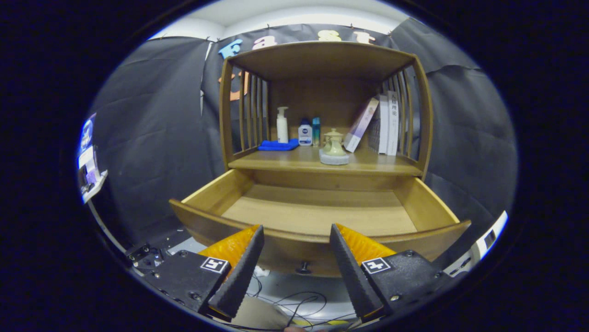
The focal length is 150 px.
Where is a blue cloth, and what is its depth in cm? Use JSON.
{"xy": [270, 145], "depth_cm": 56.1}
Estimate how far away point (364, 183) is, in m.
0.438
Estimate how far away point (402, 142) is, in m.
0.399
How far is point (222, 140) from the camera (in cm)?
36.3
